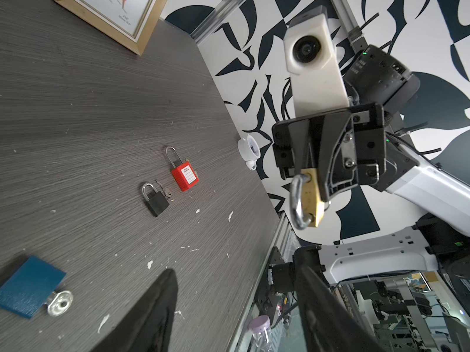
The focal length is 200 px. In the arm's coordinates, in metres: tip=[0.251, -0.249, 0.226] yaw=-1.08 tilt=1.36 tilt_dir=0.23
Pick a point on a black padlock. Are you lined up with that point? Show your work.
Black padlock: pixel (156, 202)
Where the gripper would land if lowered straight down: (58, 330)
Offset right in the image ~ 0.048 m
Offset up in the image ~ 0.156 m
Image right, in the arm's axes = (cos(yaw), sin(yaw)) = (cos(-1.08), sin(-1.08)) = (0.471, -0.882)
Image up, in the arm's axes = (-sin(yaw), cos(yaw)) = (0.882, 0.471)
Move = offset right * image right + offset up * image up = 0.048 * (0.471, -0.882) + 0.156 * (0.882, 0.471) = (0.160, 0.031) m
Target = tip + move = (0.251, -0.249) + (0.160, 0.031) = (0.411, -0.218) m
Length of the move = sqrt(0.160**2 + 0.031**2) = 0.163 m
Lined up (within 0.02 m)? 0.163 >= 0.02, so no
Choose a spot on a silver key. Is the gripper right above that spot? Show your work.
Silver key: pixel (60, 301)
Where the gripper would land if lowered straight down: (58, 330)
Offset right in the image ~ -0.012 m
Offset up in the image ~ 0.019 m
Image right, in the arm's axes = (cos(yaw), sin(yaw)) = (cos(-1.08), sin(-1.08)) = (0.471, -0.882)
Image up, in the arm's axes = (-sin(yaw), cos(yaw)) = (0.882, 0.471)
Move = offset right * image right + offset up * image up = -0.012 * (0.471, -0.882) + 0.019 * (0.882, 0.471) = (0.011, 0.020) m
Target = tip + move = (0.251, -0.249) + (0.011, 0.020) = (0.262, -0.229) m
Length of the move = sqrt(0.011**2 + 0.020**2) = 0.023 m
Lined up (within 0.02 m)? 0.023 >= 0.02, so no
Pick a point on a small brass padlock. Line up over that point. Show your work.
Small brass padlock: pixel (310, 195)
Where the gripper would land if lowered straight down: (58, 330)
Offset right in the image ~ 0.034 m
Offset up in the image ~ 0.050 m
Image right, in the arm's axes = (cos(yaw), sin(yaw)) = (cos(-1.08), sin(-1.08)) = (0.471, -0.882)
Image up, in the arm's axes = (-sin(yaw), cos(yaw)) = (0.882, 0.471)
Move = offset right * image right + offset up * image up = 0.034 * (0.471, -0.882) + 0.050 * (0.882, 0.471) = (0.060, -0.006) m
Target = tip + move = (0.251, -0.249) + (0.060, -0.006) = (0.311, -0.255) m
Length of the move = sqrt(0.060**2 + (-0.006)**2) = 0.060 m
Lined up to begin with (within 0.02 m)? 0.060 >= 0.02, so no
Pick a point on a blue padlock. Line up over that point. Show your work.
Blue padlock: pixel (27, 286)
Where the gripper would land if lowered straight down: (58, 330)
Offset right in the image ~ -0.043 m
Offset up in the image ~ 0.024 m
Image right, in the arm's axes = (cos(yaw), sin(yaw)) = (cos(-1.08), sin(-1.08)) = (0.471, -0.882)
Image up, in the arm's axes = (-sin(yaw), cos(yaw)) = (0.882, 0.471)
Move = offset right * image right + offset up * image up = -0.043 * (0.471, -0.882) + 0.024 * (0.882, 0.471) = (0.001, 0.049) m
Target = tip + move = (0.251, -0.249) + (0.001, 0.049) = (0.252, -0.200) m
Length of the move = sqrt(0.001**2 + 0.049**2) = 0.049 m
Lined up to begin with (within 0.02 m)? 0.049 >= 0.02, so no
